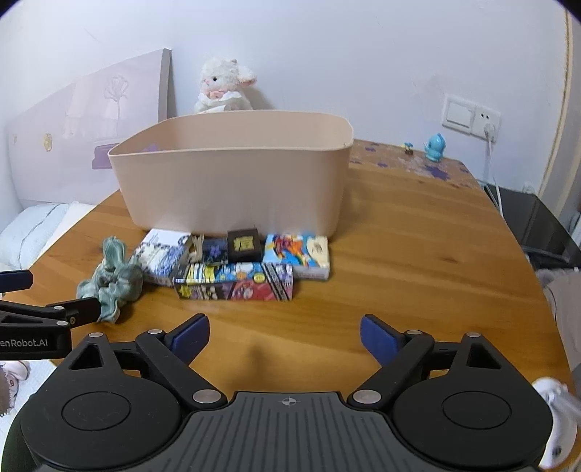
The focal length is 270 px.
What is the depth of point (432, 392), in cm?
5.4
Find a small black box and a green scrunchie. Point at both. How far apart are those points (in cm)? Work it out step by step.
Small black box: pixel (245, 248), depth ≈ 25.6 cm
Green scrunchie: pixel (116, 282), depth ≈ 24.2 cm
Gap in the image plane ≈ 14.3 cm
Depth gap = 25.6 − 24.2 = 1.4 cm
Straight-line distance = √(gap in the image plane² + depth gap²) = √(14.3² + 1.4²) = 14.4 cm
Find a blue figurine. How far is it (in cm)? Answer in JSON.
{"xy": [434, 148], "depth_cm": 54.9}
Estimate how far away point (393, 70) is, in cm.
51.2
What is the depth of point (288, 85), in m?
0.608
